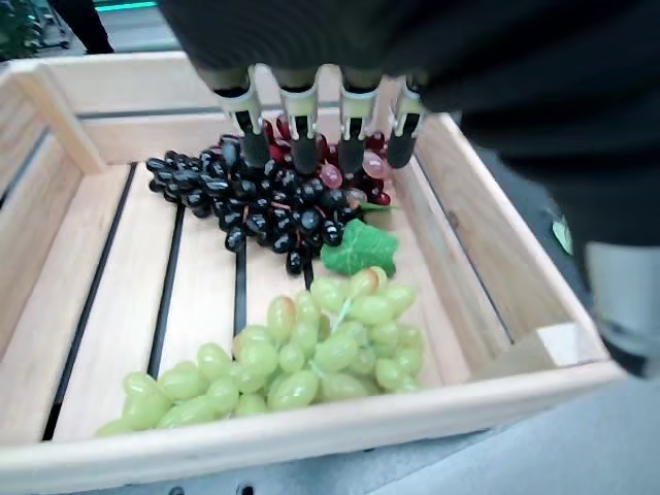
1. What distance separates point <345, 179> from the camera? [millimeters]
Approximately 348 millimeters.
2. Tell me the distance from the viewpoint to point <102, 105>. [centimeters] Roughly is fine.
Estimated at 35 centimeters.
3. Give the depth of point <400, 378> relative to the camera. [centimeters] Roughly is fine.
Its depth is about 21 centimeters.
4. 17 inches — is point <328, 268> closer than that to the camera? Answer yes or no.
yes
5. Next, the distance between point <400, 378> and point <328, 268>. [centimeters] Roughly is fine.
My estimate is 14 centimeters.
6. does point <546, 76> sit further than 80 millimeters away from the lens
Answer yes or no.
no
